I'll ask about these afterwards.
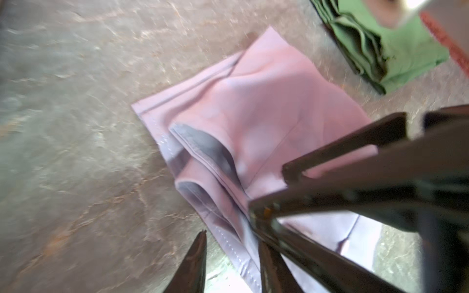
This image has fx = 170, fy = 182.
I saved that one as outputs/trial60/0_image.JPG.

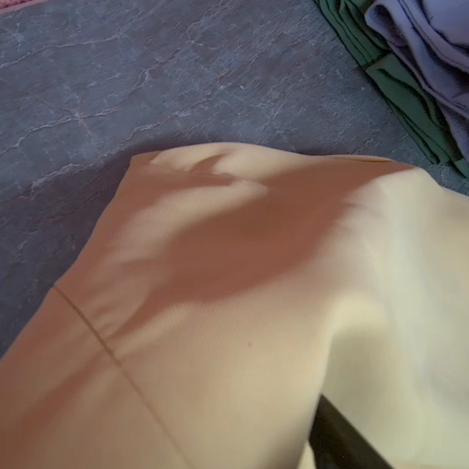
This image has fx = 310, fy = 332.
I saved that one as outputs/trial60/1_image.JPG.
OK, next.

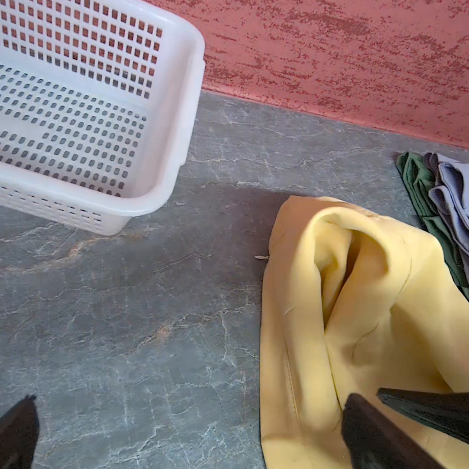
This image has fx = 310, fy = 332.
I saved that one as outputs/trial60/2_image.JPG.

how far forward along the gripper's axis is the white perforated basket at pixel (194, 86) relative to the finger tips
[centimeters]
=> 26.9
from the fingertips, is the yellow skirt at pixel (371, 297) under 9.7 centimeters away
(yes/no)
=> No
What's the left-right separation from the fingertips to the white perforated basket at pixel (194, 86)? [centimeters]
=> right: 0.3
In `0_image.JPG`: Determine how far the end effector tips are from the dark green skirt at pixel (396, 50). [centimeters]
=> 36.4
